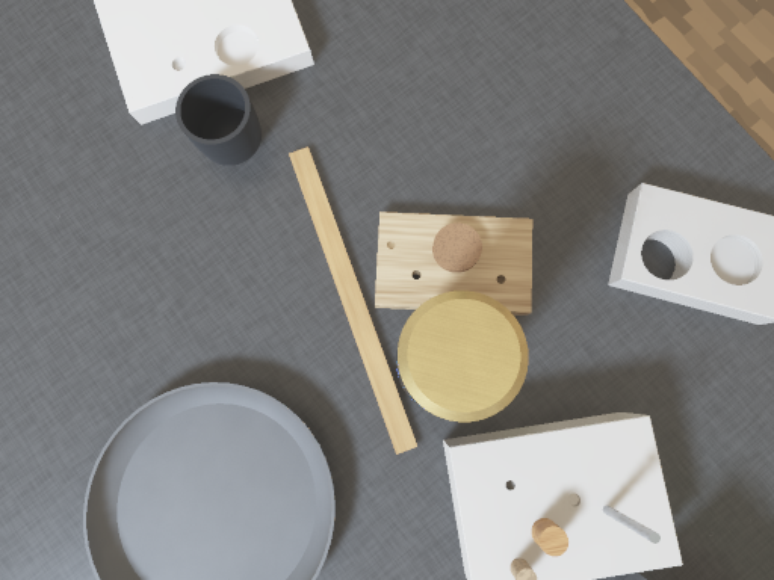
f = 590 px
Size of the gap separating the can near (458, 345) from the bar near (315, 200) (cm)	0.3 cm
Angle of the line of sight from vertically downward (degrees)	9°
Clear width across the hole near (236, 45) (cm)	2.9 cm
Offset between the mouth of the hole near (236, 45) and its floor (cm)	0.7 cm
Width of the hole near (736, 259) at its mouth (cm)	3.1 cm
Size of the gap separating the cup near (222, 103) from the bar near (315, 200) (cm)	2.1 cm
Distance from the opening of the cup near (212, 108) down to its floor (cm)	3.5 cm
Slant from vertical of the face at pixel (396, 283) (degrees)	90°
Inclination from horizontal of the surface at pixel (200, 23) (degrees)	0°
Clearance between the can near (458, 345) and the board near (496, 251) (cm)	0.8 cm
